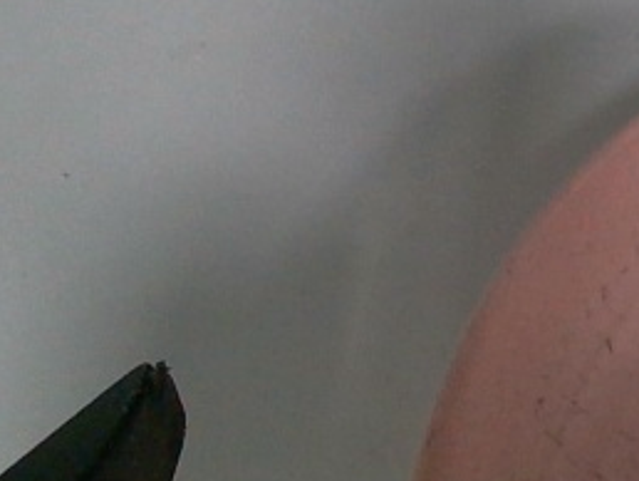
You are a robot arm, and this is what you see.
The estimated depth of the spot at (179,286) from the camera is 20.6cm.
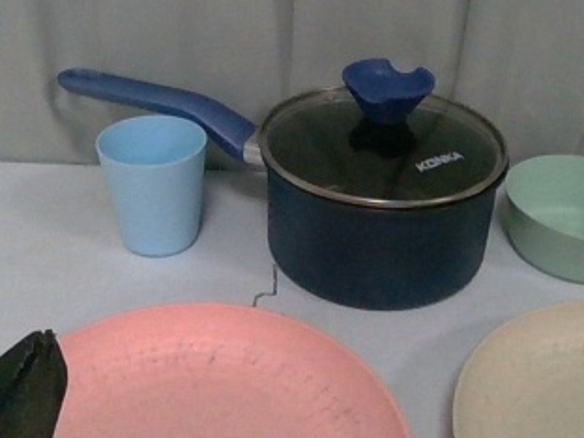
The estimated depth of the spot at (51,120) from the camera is 61.2cm.
